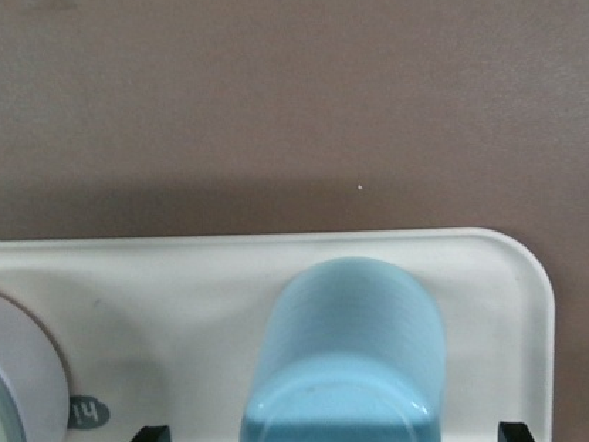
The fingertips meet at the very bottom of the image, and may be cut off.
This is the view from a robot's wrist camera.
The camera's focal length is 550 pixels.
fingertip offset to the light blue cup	right by 0.2 centimetres; up by 1.2 centimetres; back by 2.0 centimetres
